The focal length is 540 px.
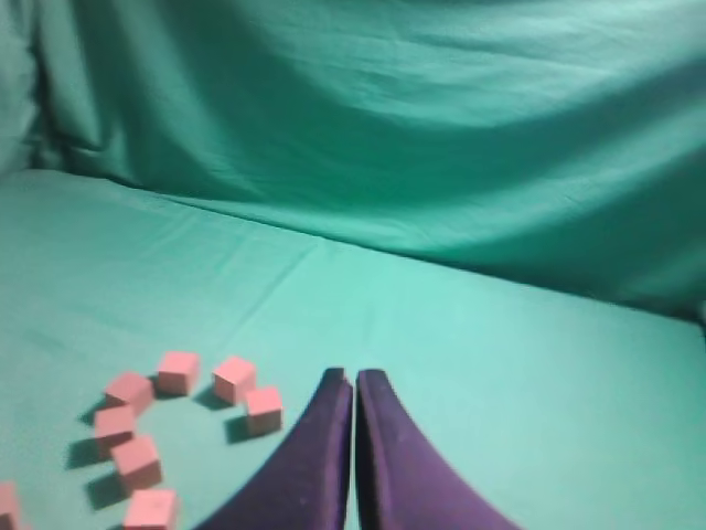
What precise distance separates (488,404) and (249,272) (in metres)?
0.36

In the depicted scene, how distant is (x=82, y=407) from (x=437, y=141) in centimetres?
51.1

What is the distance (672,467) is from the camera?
474 millimetres

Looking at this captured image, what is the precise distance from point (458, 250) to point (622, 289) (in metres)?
0.22

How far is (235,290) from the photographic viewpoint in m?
0.69

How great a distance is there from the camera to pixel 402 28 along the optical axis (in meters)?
0.69

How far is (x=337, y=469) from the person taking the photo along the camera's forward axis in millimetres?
80

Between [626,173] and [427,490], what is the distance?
66.3 cm

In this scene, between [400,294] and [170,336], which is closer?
[170,336]

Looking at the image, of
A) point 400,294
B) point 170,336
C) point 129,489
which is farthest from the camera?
point 400,294

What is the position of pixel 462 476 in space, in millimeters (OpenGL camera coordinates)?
(91, -195, -460)

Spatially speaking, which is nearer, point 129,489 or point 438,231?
point 129,489

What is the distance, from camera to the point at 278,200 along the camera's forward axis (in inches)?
34.56

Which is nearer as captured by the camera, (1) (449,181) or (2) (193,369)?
(2) (193,369)

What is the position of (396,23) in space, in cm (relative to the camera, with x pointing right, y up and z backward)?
(5.2, 27.9, -68.6)

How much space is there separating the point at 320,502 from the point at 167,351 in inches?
19.93

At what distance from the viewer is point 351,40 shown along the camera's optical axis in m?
0.72

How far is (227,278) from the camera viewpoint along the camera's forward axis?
71.6 cm

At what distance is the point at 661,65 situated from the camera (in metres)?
0.58

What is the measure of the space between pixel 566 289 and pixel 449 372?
0.27 m

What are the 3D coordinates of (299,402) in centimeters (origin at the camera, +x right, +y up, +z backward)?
(-5.4, -15.2, -52.5)

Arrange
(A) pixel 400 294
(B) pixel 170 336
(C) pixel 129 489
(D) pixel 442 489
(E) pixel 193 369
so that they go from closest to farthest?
1. (D) pixel 442 489
2. (C) pixel 129 489
3. (E) pixel 193 369
4. (B) pixel 170 336
5. (A) pixel 400 294

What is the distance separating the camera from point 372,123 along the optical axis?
74.9 cm
